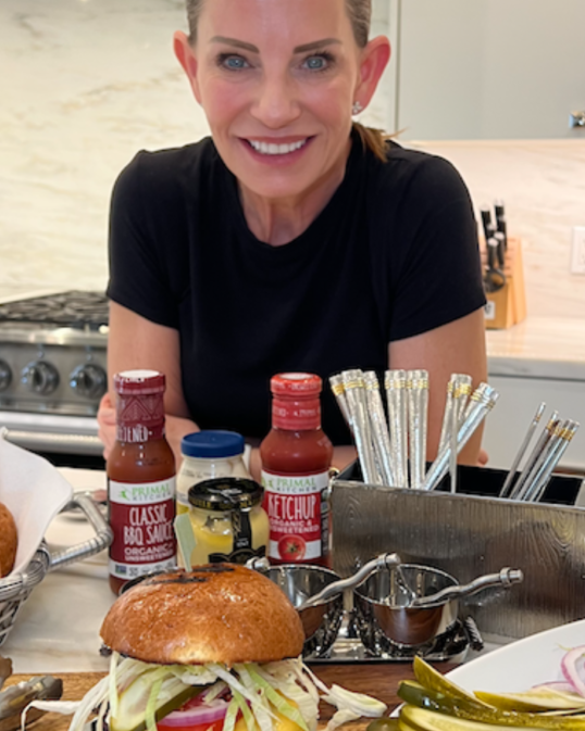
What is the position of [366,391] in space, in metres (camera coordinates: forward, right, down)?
(1.08, 0.08, 0.03)

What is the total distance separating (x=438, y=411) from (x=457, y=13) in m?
1.56

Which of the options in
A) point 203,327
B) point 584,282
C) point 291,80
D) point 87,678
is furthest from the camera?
point 584,282

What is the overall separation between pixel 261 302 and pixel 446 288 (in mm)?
303

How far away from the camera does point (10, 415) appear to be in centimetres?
274

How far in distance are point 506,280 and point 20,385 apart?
1.41 m

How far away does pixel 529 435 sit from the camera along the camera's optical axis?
3.46 ft

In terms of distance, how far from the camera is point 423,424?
3.54 ft

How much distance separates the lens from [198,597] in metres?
0.78

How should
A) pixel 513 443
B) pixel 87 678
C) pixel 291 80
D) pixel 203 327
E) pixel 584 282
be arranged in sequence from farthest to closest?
1. pixel 584 282
2. pixel 513 443
3. pixel 203 327
4. pixel 291 80
5. pixel 87 678

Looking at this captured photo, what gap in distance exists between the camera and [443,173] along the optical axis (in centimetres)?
159

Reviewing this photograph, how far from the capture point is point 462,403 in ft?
3.47

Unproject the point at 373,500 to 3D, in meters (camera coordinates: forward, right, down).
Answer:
(1.05, 0.09, 0.14)

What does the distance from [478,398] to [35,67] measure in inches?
107

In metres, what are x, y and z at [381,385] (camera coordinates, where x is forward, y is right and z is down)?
(1.64, 0.15, 0.03)

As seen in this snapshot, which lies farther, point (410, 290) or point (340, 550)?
point (410, 290)

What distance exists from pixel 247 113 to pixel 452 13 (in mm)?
1510

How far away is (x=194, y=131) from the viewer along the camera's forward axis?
3.26m

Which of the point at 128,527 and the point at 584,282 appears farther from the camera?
the point at 584,282

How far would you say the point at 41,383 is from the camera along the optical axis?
2.71 metres

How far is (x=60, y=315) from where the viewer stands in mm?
2773

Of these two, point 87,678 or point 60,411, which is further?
point 60,411

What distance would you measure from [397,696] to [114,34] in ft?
9.17
